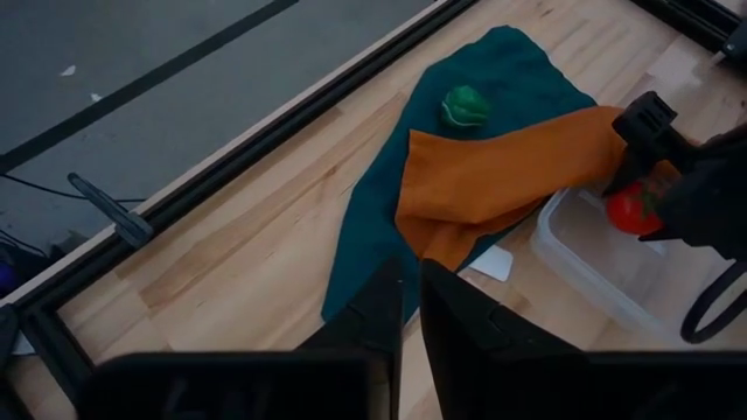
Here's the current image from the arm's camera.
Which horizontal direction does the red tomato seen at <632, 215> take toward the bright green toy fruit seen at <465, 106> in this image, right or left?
Left.

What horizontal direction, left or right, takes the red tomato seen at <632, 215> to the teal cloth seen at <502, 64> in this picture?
Left.

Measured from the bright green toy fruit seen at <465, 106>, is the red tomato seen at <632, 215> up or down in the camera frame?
Down.

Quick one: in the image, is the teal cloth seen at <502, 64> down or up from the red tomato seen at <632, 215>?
Up.

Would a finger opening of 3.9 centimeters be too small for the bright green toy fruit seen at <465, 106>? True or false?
True.

